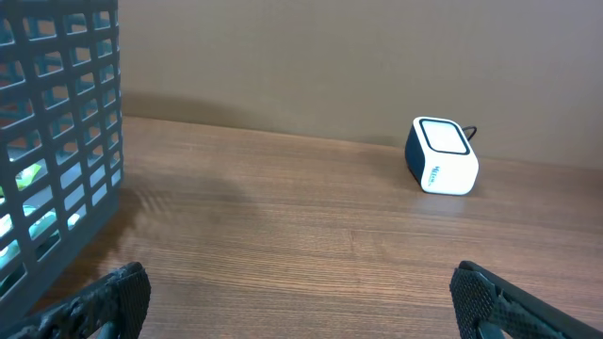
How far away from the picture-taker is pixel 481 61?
0.559m

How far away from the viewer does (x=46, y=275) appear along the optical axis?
256 mm

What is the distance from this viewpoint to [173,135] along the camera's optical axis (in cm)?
56.2

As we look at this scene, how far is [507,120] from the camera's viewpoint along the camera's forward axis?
61.5cm

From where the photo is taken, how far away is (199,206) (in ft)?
1.284

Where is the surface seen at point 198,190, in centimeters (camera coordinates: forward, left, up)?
(42.2, 14.4, -2.8)

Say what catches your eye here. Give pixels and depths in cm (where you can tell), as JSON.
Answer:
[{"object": "thin black cable", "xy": [468, 134]}, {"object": "white barcode scanner", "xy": [441, 154], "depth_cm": 47.5}, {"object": "plain tan wall", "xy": [311, 56], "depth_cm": 56.0}, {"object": "grey grid basket", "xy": [65, 141], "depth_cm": 24.3}, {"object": "wooden table", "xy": [282, 226], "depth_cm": 37.8}]

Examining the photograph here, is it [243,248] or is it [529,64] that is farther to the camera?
[529,64]

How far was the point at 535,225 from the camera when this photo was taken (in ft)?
1.478

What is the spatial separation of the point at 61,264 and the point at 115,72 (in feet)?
0.615

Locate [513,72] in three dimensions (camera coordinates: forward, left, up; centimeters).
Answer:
(56.7, -39.5, 18.3)

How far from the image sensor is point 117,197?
361mm

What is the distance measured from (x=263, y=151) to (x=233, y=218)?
0.639 ft

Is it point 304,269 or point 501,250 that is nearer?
point 304,269

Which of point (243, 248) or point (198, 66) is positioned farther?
point (198, 66)

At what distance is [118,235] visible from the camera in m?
0.331

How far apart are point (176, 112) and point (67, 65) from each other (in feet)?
1.320

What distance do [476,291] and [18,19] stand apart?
26.4cm
